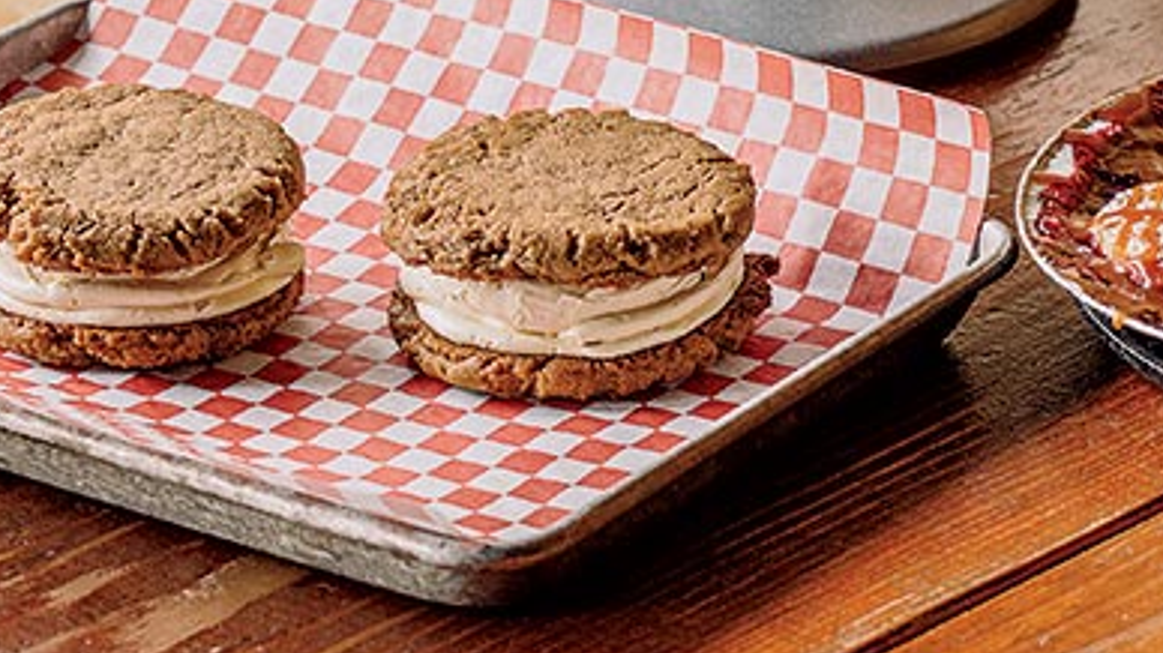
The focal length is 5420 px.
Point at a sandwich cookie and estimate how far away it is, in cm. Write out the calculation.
Position in the image: (571, 256)
Edge pixels: (397, 259), (771, 259)
Size in pixels = 771 - 397 = 374 px
True size ≈ 9.4 cm
Distance = focal length * true size / size in pixels = 5420 * 9.4 / 374 = 136.2 cm
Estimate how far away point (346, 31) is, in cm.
151.6
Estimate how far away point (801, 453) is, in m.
1.359
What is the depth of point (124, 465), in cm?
130.3
